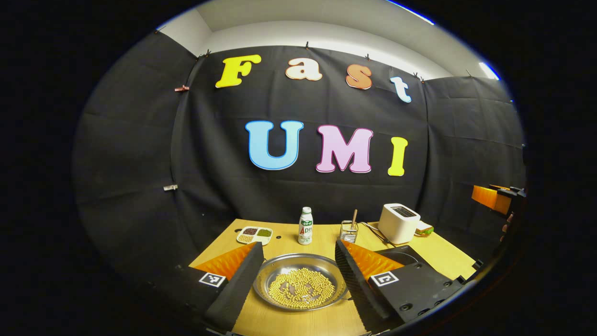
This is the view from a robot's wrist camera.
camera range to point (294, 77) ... 816 mm.
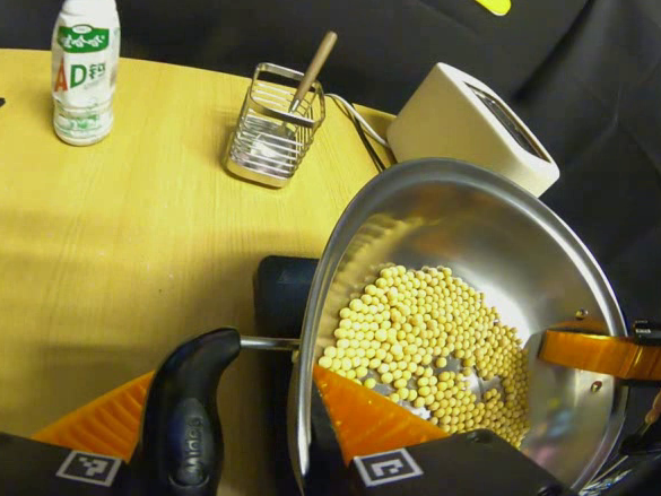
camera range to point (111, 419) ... 82 mm.
